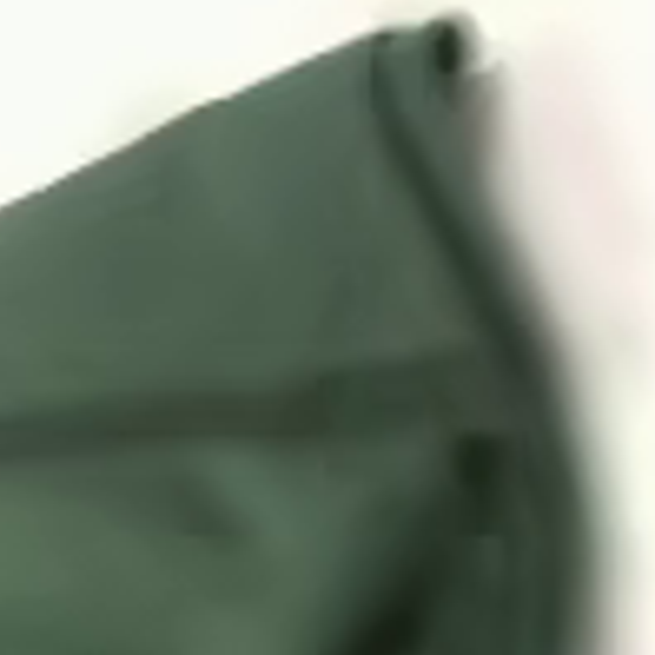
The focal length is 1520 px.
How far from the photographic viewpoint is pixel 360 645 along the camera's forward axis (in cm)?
25.2

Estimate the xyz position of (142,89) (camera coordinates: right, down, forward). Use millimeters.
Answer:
(-33, -42, 271)

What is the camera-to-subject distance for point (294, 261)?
0.248 meters

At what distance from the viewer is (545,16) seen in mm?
219

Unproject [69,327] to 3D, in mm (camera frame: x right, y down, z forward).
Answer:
(-46, 0, 272)

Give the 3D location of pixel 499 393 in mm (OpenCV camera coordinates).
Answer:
(26, 10, 234)

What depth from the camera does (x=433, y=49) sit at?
0.227m

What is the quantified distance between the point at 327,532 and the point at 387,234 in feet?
0.163

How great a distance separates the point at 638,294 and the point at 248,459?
0.073 m

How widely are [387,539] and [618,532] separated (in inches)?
1.46

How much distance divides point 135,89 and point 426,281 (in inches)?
2.76

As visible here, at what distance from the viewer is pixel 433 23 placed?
226mm

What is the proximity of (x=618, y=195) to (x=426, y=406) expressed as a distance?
1.78 inches

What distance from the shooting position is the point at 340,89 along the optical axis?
0.237m

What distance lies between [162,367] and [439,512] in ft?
0.181

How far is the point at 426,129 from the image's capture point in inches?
9.08

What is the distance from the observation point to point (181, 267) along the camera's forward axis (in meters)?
0.259

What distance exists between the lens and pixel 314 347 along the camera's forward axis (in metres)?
0.247
